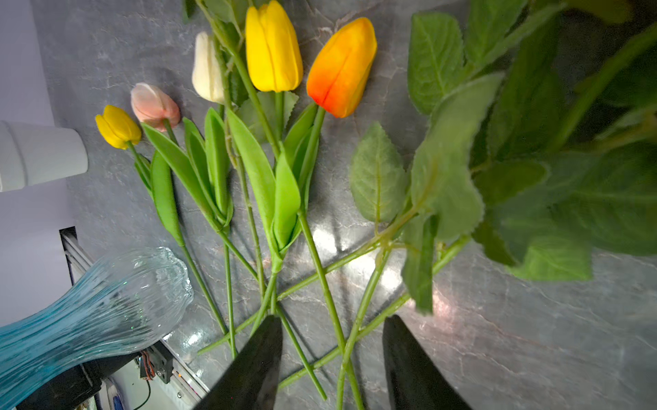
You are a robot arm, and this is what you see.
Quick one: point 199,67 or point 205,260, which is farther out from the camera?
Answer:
point 205,260
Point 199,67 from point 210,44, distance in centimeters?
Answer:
1.7
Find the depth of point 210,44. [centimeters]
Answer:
15.5
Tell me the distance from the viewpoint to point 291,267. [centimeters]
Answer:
20.7
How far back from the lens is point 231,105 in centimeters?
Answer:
15.8
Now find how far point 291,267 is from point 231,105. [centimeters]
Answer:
13.2
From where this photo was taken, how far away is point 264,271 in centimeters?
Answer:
22.4
